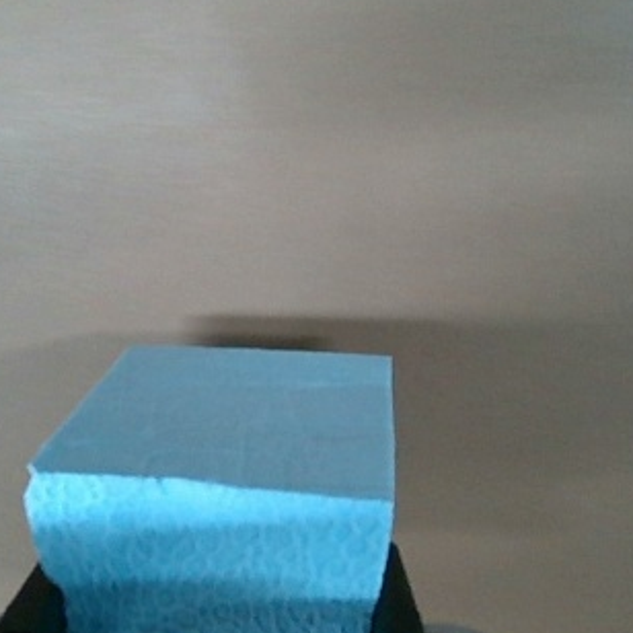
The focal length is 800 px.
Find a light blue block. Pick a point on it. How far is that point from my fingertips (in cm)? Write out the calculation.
Where the fingertips would meet: at (223, 612), depth: about 16.4 cm
Light blue block: at (210, 502), depth: about 12.7 cm
Forward = object depth - fingertip depth = 12.7 - 16.4 = -3.7 cm
Right of the fingertips: about 0.0 cm
Down from the fingertips: about -3.2 cm
Distance = sqrt(forward^2 + right^2 + down^2) = sqrt((-3.7)^2 + 0.0^2 + (-3.2)^2) = 4.9 cm
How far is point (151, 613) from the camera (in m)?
0.134
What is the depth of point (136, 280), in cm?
20.4
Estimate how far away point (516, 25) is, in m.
0.179
